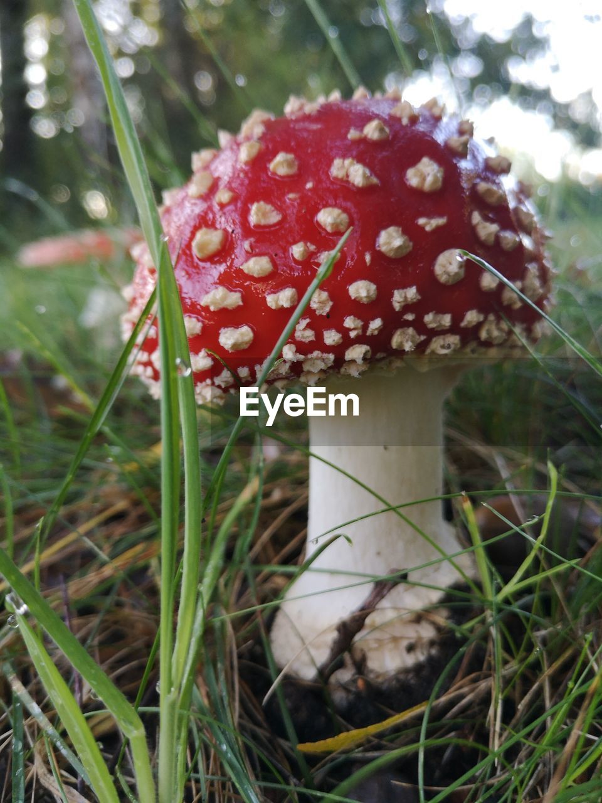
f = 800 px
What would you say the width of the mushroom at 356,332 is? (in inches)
It's about 3.6 in across.

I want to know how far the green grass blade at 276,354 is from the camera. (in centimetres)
I'd say 14.2 cm.

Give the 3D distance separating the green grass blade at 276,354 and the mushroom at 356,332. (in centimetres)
Just about 2.9 cm.

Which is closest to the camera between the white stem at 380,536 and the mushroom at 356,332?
That would be the mushroom.

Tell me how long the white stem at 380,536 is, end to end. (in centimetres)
Roughly 8.3 cm.

